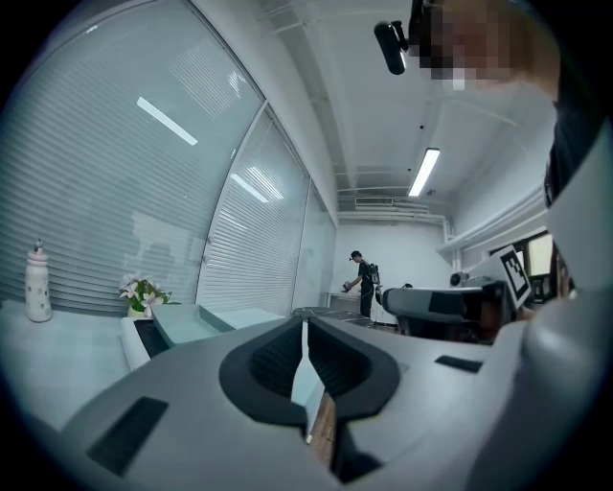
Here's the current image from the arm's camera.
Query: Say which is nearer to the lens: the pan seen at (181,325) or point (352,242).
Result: pan seen at (181,325)
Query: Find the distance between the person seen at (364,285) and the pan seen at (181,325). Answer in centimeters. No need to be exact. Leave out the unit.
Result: 321
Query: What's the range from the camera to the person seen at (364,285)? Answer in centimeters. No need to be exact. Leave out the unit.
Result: 298
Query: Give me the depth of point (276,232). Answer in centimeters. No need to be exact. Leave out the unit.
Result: 122
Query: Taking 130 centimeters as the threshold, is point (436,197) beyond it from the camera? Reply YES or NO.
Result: YES.
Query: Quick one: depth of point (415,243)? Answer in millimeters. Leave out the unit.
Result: 3144
